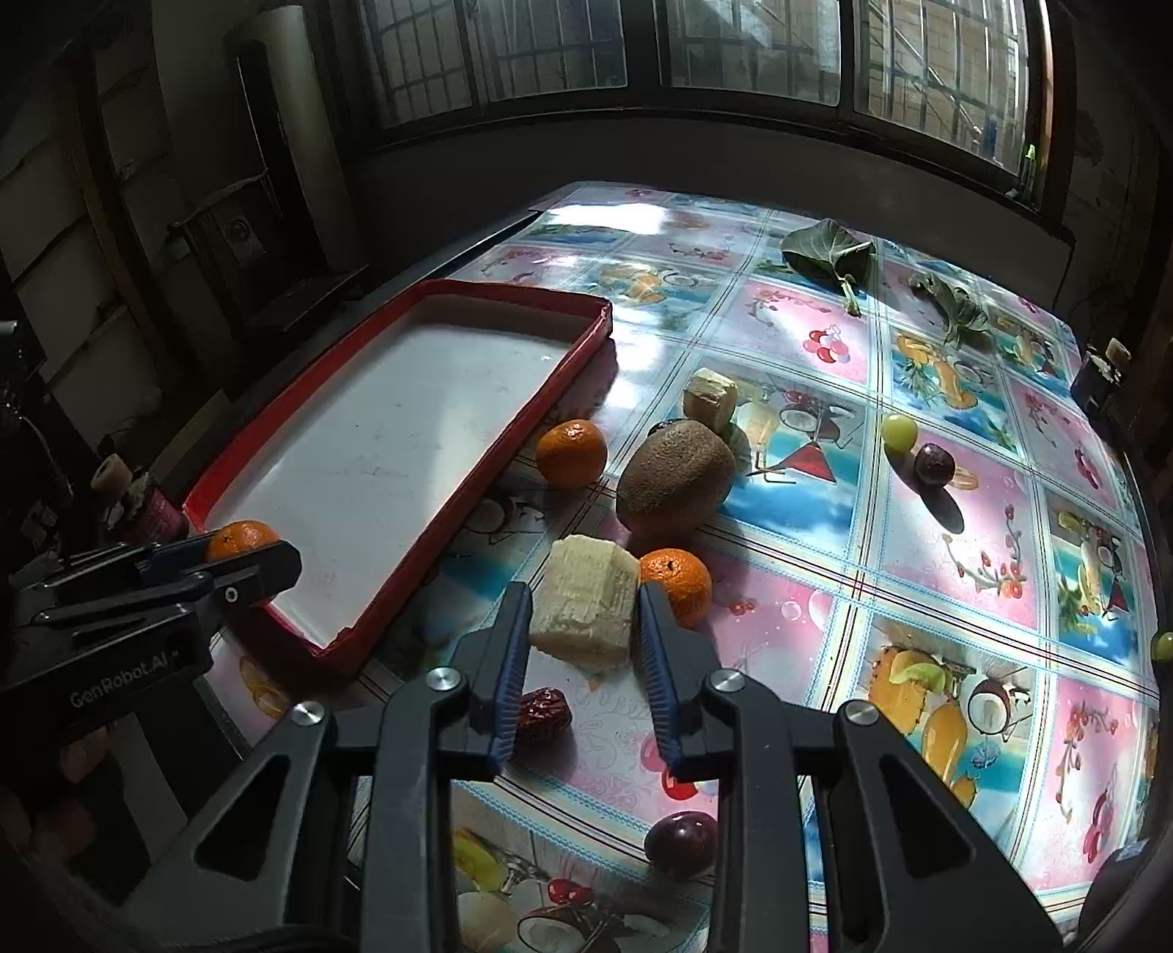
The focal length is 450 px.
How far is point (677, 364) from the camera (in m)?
0.297
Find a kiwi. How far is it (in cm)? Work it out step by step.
Position in the image: (675, 477)
Edges: (627, 530), (719, 438)
Size in the image = sqrt((719 - 627)^2 + (530 - 438)^2) = 130 px
Physical size ≈ 5.9 cm
Depth = focal length * physical size / size in the image = 450 * 5.9 / 130 = 20.4 cm
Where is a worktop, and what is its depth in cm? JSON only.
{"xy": [954, 528], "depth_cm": 19.1}
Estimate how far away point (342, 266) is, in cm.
154.7
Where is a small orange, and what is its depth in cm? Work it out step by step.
Position in the image: (570, 453)
Edges: (536, 466), (606, 445)
Size in the image = sqrt((606 - 536)^2 + (466 - 445)^2) = 73 px
Physical size ≈ 3.6 cm
Depth = focal length * physical size / size in the image = 450 * 3.6 / 73 = 22.2 cm
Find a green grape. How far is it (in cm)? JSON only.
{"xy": [899, 431], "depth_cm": 21.9}
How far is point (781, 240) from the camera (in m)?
0.429
